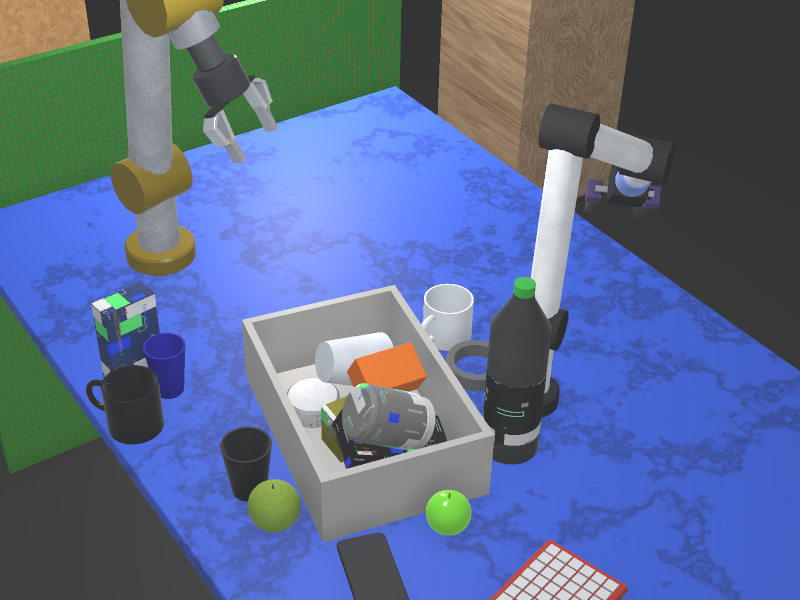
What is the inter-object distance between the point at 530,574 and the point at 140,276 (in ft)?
3.11

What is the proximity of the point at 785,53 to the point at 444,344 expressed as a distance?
9.580 ft

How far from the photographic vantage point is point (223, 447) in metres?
1.79

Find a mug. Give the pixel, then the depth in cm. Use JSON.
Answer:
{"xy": [448, 315], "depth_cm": 205.8}

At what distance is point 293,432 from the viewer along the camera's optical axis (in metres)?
1.79

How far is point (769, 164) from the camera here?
3898 mm

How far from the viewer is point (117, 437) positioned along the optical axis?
6.275 feet

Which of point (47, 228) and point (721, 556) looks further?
point (47, 228)

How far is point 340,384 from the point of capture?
6.652 feet

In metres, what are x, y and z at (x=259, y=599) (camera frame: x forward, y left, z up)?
(1.683, 0.190, -0.404)

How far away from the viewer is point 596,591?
1.69 metres

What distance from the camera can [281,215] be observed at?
7.942 ft

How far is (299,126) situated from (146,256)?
59.0 centimetres

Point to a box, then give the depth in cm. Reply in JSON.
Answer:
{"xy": [125, 326], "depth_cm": 194.2}

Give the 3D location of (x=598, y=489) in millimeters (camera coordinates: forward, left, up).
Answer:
(1856, -295, -282)

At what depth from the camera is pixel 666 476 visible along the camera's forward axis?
1.88 m

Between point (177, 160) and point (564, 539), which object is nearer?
point (564, 539)

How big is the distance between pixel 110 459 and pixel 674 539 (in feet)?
4.86

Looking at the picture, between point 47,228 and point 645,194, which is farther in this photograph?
point 47,228
